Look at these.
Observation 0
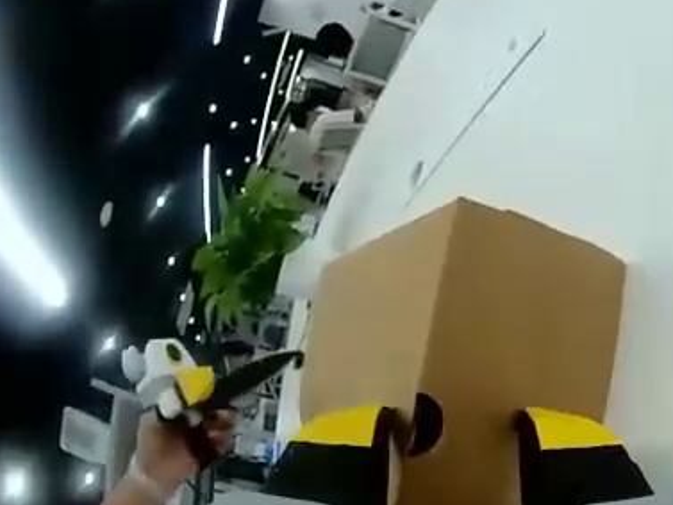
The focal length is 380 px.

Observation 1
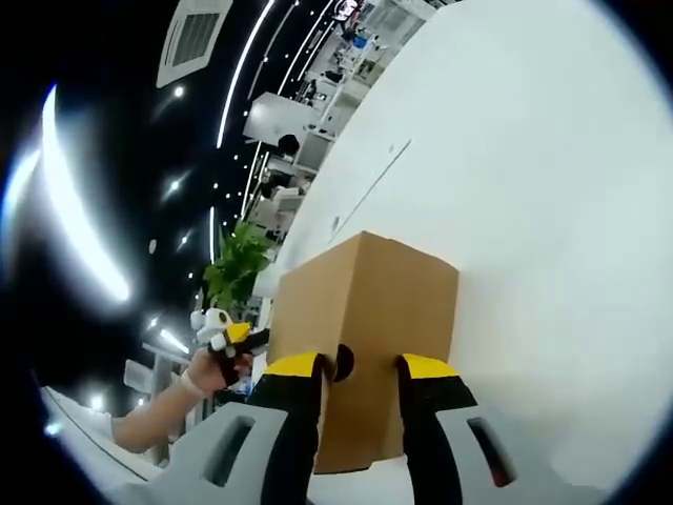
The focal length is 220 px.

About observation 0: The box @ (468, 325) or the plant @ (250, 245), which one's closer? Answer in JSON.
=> {"answer": "box"}
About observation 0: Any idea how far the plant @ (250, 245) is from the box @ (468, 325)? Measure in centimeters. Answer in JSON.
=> {"answer_cm": 72.9}
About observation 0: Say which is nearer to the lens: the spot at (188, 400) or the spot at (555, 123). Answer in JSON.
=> {"answer": "spot at (555, 123)"}
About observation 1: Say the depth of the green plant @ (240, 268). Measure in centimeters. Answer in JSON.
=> {"answer_cm": 71.5}
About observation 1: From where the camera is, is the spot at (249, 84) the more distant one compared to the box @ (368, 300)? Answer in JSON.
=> {"answer": true}
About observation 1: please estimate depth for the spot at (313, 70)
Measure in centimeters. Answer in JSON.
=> {"answer_cm": 415.2}
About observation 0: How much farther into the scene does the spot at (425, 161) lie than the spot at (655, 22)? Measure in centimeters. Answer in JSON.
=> {"answer_cm": 34.3}
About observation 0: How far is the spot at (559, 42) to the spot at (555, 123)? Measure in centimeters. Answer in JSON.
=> {"answer_cm": 8.3}
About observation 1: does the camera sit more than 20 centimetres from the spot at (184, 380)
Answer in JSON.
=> {"answer": true}
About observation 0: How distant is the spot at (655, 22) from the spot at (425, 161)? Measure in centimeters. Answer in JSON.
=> {"answer_cm": 34.8}
